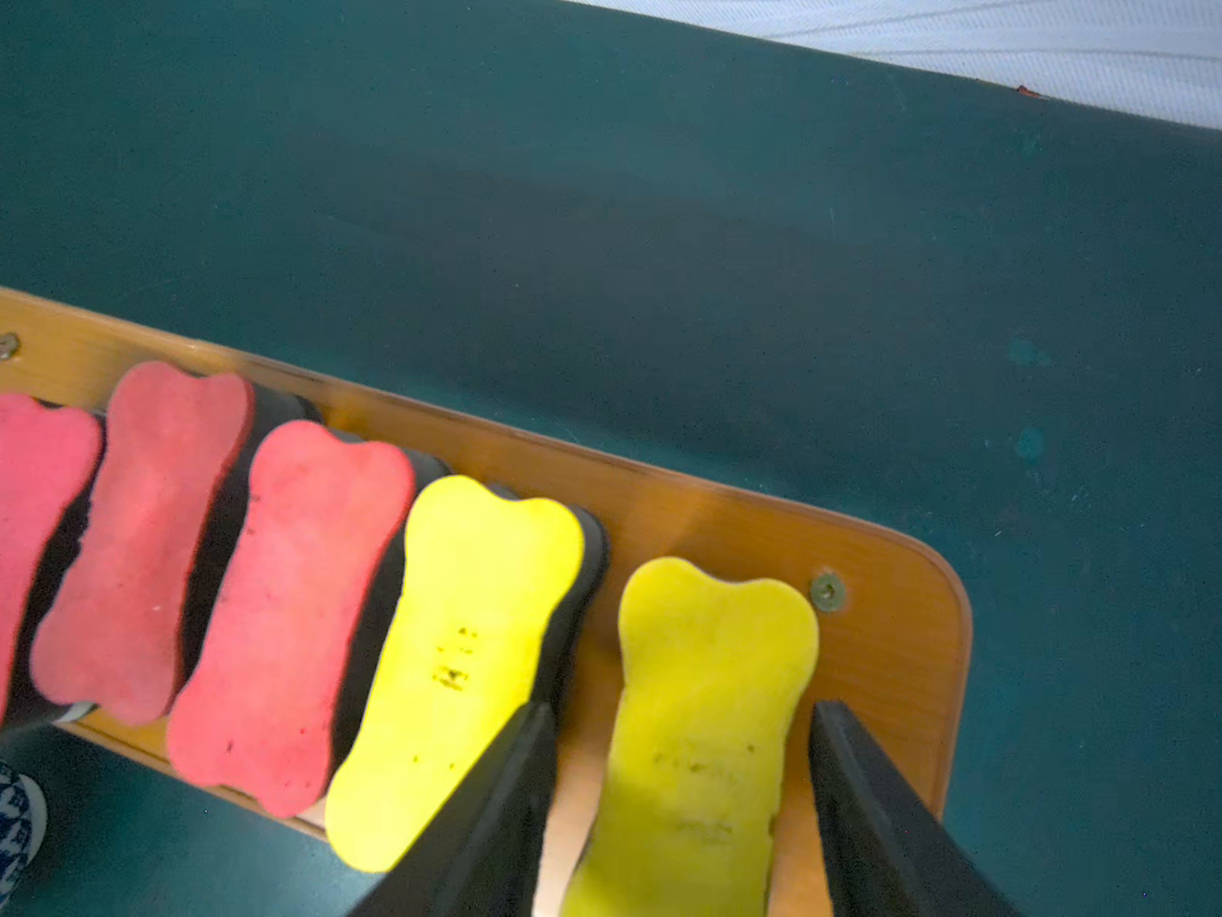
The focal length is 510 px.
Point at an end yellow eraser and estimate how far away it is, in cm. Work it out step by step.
Location: (712, 698)
Edge pixels: (613, 736), (784, 769)
Size in the image = √((784 − 613)² + (769 − 736)²) = 174 px
True size ≈ 3.0 cm
Distance = focal length × true size / size in the image = 510 × 3.0 / 174 = 8.8 cm
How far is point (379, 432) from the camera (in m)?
0.134
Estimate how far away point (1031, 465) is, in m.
0.252
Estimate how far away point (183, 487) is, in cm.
11.4
